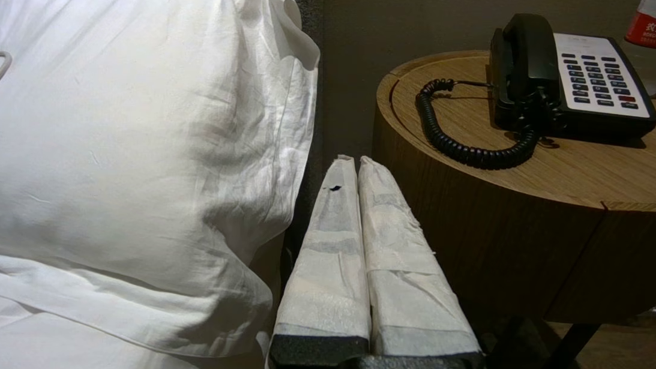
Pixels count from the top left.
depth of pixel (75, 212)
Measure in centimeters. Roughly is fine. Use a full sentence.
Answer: Pixel (75, 212) is at a depth of 28 cm.
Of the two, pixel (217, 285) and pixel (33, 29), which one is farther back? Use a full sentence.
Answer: Ranking pixel (217, 285) and pixel (33, 29) by depth, the farther comes out as pixel (33, 29).
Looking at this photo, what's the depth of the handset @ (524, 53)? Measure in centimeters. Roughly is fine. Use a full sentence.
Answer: The depth at the handset @ (524, 53) is 45 cm.
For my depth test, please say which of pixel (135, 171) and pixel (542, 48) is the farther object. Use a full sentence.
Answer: When pixel (135, 171) and pixel (542, 48) are compared by camera distance, the farther is pixel (542, 48).
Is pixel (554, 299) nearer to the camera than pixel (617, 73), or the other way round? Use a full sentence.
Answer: Out of pixel (617, 73) and pixel (554, 299), closest to the camera is pixel (554, 299).
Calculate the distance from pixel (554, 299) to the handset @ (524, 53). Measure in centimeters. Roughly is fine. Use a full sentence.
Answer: Pixel (554, 299) and the handset @ (524, 53) are 27 cm apart.
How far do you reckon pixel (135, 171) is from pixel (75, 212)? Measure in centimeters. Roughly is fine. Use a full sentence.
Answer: Pixel (75, 212) lies at a distance from pixel (135, 171) of about 5 cm.
